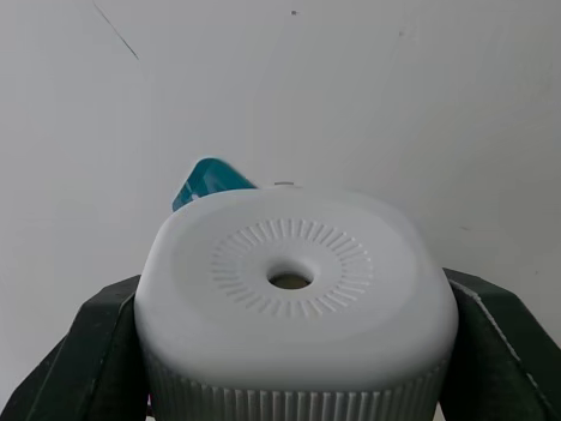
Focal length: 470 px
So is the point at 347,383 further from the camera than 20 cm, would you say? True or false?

false

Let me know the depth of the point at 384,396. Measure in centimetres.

Roughly 6.8 cm from the viewpoint.

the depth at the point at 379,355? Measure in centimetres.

The depth is 6.8 cm.

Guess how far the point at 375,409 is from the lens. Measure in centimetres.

The camera is 6.8 cm from the point at 375,409.

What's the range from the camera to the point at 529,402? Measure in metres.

Approximately 0.062 m.

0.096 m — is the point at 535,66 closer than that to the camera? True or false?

false

